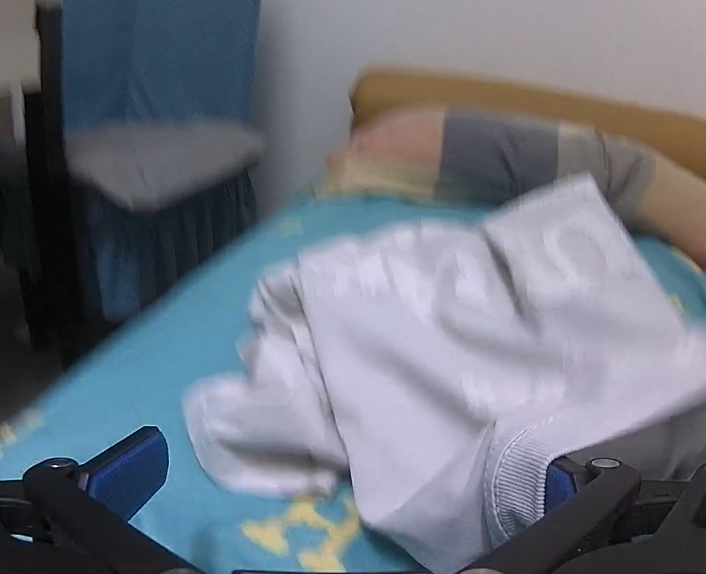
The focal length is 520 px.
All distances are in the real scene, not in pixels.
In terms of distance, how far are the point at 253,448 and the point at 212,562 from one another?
5.3cm

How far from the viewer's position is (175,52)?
38.59 inches

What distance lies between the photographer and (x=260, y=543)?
181 millimetres

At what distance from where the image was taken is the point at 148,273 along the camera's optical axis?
2.628 ft

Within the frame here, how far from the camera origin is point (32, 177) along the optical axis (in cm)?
62.1

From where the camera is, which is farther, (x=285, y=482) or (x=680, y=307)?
(x=680, y=307)

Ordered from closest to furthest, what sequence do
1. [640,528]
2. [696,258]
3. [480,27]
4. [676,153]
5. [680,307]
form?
[640,528]
[680,307]
[696,258]
[676,153]
[480,27]

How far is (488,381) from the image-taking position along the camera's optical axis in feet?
0.702

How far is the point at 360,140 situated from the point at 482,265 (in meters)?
0.477

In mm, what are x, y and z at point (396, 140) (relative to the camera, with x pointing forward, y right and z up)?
(682, 60, 200)

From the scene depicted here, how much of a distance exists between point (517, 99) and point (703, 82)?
46.3cm

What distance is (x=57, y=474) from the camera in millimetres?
84

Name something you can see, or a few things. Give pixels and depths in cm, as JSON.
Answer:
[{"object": "wooden headboard", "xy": [533, 97], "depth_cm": 91.6}, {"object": "turquoise bed sheet", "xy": [162, 325], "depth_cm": 35.8}, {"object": "white garment", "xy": [465, 339], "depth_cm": 23.9}, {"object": "blue-covered chair", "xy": [162, 104], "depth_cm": 102.0}, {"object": "striped pillow", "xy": [533, 159], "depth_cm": 65.1}]

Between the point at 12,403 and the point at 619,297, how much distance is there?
3.150 ft

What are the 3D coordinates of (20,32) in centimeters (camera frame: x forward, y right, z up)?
(48.8, -41.2, 32.7)

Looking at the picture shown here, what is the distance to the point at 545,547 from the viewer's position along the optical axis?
0.218 feet

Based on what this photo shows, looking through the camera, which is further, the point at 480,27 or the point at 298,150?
the point at 298,150

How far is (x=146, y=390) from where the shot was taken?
279mm
